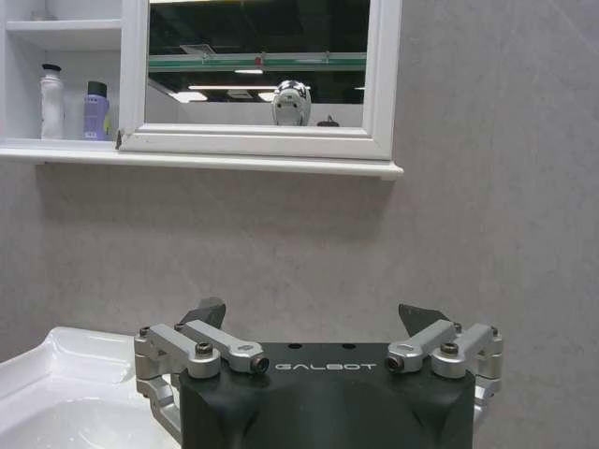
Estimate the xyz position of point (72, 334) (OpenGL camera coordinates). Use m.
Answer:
(-0.487, -0.235, -0.794)

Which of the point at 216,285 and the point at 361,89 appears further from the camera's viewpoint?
the point at 216,285

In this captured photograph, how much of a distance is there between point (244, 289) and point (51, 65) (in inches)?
22.83

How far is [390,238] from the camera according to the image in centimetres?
68.4

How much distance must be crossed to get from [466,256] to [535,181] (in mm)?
176

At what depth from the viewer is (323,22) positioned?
60.0cm

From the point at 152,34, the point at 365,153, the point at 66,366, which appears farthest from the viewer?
the point at 66,366

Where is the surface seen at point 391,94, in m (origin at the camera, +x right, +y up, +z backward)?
(0.151, 0.207, -0.561)

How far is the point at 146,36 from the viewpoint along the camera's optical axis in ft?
2.079

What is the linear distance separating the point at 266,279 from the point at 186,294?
177mm

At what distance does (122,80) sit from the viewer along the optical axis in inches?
25.20

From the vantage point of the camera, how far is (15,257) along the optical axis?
0.840 m

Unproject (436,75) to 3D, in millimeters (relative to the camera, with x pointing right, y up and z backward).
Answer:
(256, 274, -648)

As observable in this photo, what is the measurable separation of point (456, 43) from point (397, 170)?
281mm

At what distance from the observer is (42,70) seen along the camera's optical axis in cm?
77.7

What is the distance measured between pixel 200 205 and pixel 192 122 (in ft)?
0.568

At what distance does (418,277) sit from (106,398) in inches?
24.69

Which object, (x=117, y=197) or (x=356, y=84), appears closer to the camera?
(x=356, y=84)

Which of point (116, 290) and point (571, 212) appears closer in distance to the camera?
point (571, 212)

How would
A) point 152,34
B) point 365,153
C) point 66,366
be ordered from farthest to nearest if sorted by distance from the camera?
1. point 66,366
2. point 152,34
3. point 365,153

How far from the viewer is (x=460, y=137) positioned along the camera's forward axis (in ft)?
2.128

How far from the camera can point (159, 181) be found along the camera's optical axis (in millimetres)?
761

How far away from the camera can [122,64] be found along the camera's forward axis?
0.639 m
